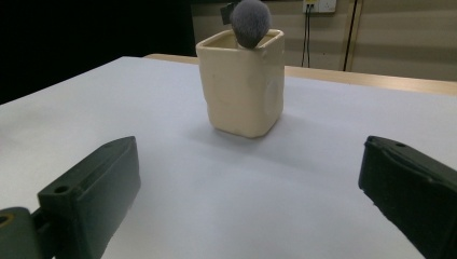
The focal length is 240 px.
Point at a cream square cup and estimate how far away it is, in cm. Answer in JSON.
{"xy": [241, 72], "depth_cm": 23.2}
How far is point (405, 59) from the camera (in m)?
1.22
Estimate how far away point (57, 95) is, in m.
0.48
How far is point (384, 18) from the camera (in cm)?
117.7
